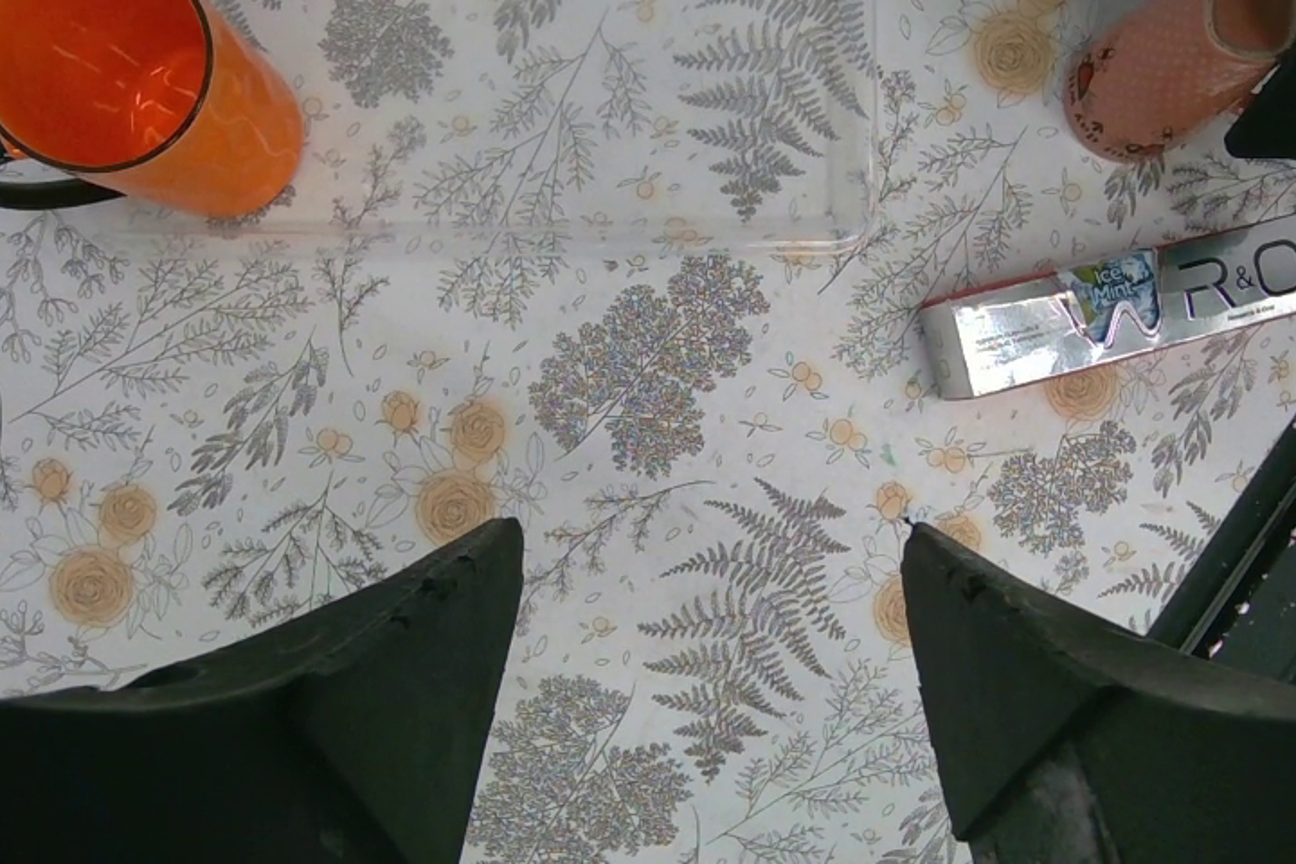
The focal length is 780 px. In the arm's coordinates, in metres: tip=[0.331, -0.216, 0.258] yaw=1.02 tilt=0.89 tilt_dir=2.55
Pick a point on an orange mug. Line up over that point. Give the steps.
Orange mug: pixel (128, 94)
Spot straight below the gripper: (688, 484)
Gap right in the image ≈ -0.258 m
Gap up in the image ≈ 0.179 m
Image right, in the arm's axes = (cos(yaw), sin(yaw)) = (cos(1.02), sin(1.02)) = (0.523, 0.852)
Image up, in the arm's axes = (-sin(yaw), cos(yaw)) = (-0.852, 0.523)
Move = gap right × image right + gap up × image up = -0.258 × (0.523, 0.852) + 0.179 × (-0.852, 0.523) = (-0.287, -0.126) m
New position = tip + move = (0.331, -0.216) + (-0.287, -0.126) = (0.044, -0.342) m
Length of the move = √((-0.287)² + (-0.126)²) = 0.313 m
Lined up before the move (within 0.02 m)? 0.313 ≥ 0.02, so no
